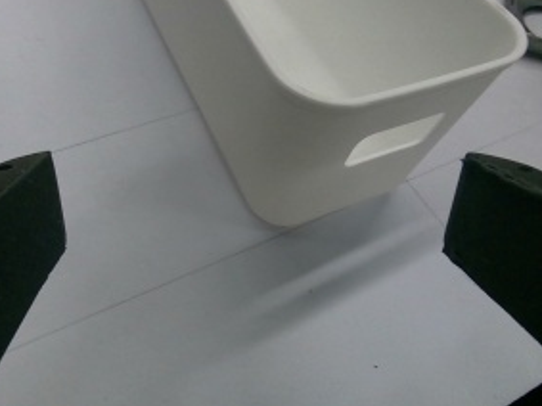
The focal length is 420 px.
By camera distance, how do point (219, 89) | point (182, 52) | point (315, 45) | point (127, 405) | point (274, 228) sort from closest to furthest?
point (127, 405)
point (219, 89)
point (274, 228)
point (182, 52)
point (315, 45)

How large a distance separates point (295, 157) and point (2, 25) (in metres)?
0.236

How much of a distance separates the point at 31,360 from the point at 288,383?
4.15 inches

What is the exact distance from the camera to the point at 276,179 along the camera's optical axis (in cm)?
16.7

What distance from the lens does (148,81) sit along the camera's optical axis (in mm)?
248

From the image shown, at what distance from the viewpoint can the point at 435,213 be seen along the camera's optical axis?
228mm

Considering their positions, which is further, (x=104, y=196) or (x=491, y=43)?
(x=104, y=196)

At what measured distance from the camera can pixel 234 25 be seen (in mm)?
144

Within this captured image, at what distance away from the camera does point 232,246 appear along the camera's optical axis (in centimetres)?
20.0

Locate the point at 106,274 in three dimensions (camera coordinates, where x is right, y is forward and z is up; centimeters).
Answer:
(-7.5, 18.3, -3.3)

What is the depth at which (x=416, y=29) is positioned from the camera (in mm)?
196

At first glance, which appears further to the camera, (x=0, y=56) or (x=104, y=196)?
(x=0, y=56)

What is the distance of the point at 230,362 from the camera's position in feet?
0.564

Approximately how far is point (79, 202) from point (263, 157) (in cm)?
10.1

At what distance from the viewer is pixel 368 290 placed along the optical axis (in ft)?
0.653

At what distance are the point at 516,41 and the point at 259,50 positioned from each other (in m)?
0.091

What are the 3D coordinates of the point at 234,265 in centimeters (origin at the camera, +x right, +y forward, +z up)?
(-1.7, 19.5, -2.9)

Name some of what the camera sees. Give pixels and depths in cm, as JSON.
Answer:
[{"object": "white bin", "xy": [357, 81], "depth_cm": 24.7}]
